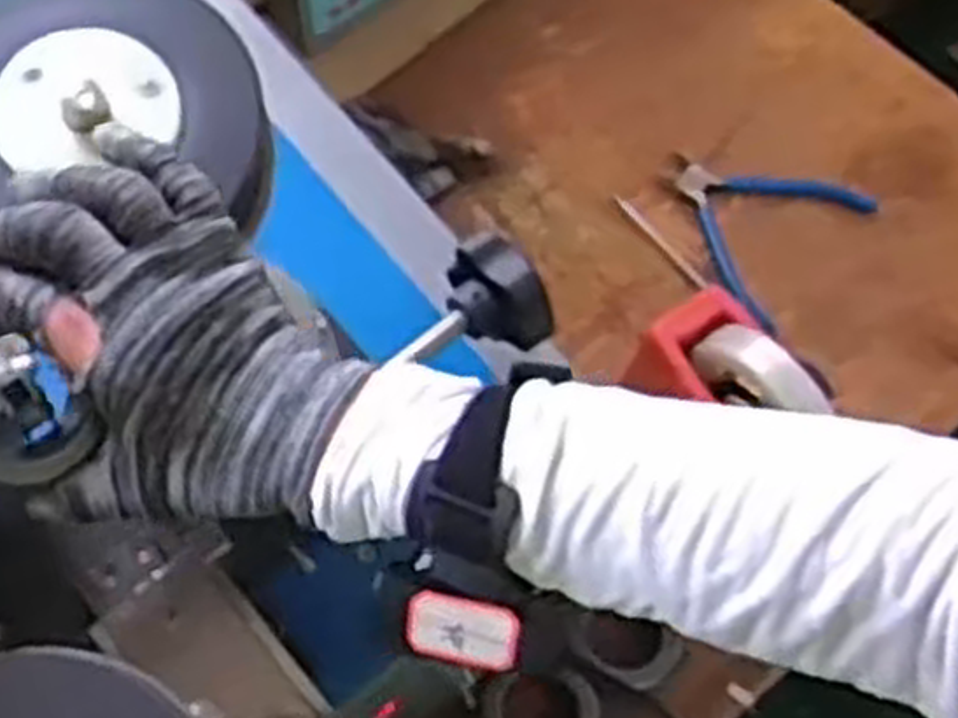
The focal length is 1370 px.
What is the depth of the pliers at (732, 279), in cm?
99.0
